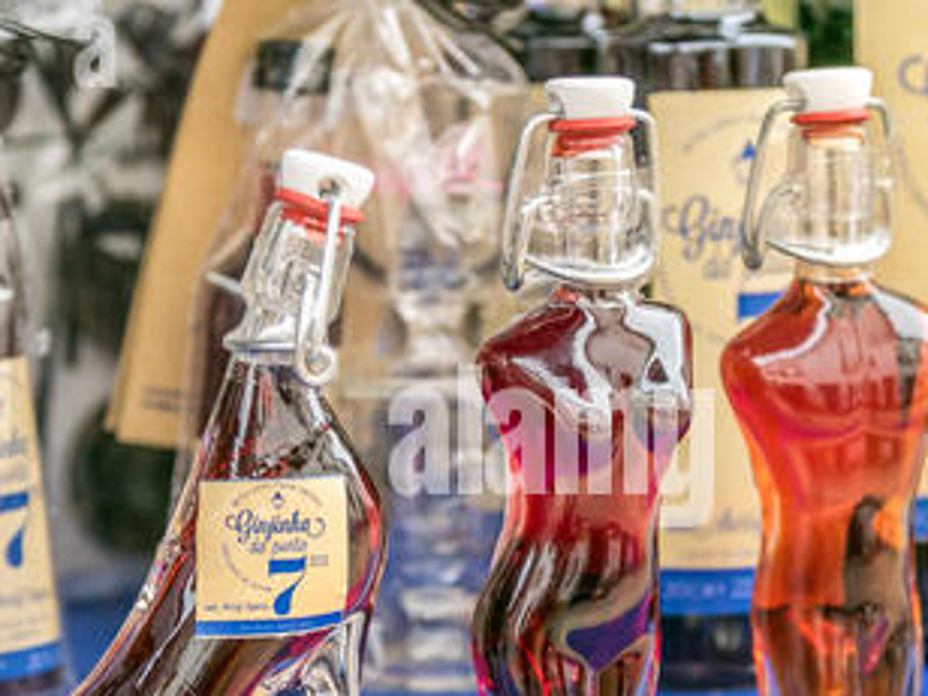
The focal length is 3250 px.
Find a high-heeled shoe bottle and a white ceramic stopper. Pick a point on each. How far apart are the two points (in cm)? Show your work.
High-heeled shoe bottle: at (224, 580), depth ≈ 83.8 cm
White ceramic stopper: at (326, 173), depth ≈ 84.0 cm
Gap across the image ≈ 10.8 cm
Depth gap = 84.0 − 83.8 = 0.2 cm
Total distance = √(gap across the image² + depth gap²) = √(10.8² + 0.2²) = 10.8 cm
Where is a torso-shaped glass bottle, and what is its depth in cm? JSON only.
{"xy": [583, 459], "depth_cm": 87.9}
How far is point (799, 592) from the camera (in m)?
0.927
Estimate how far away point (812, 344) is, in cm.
91.0
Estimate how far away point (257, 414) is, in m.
0.849
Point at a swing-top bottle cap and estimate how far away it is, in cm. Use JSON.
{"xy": [830, 88], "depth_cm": 89.7}
